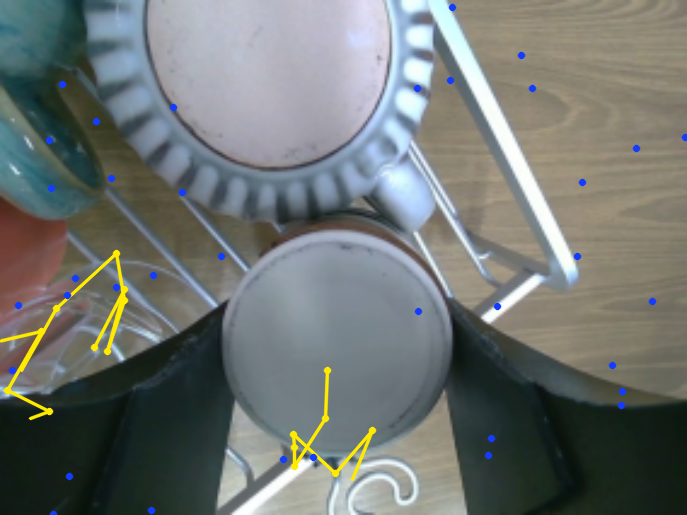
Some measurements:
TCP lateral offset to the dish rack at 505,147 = 2.4 inches to the right
